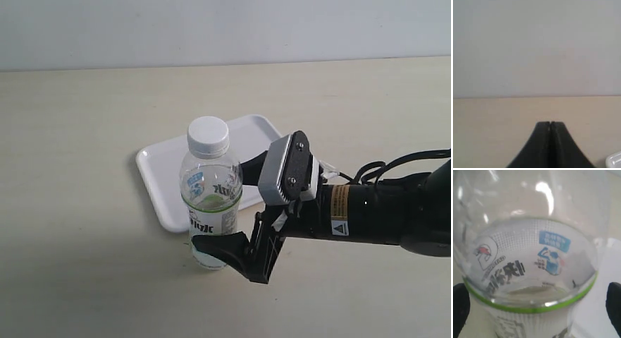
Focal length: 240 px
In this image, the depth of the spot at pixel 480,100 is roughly 70.0 centimetres.
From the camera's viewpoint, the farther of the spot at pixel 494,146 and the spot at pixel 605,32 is the spot at pixel 605,32.
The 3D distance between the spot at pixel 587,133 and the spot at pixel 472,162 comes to 25.2 centimetres.
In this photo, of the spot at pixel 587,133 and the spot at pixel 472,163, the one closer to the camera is the spot at pixel 472,163.
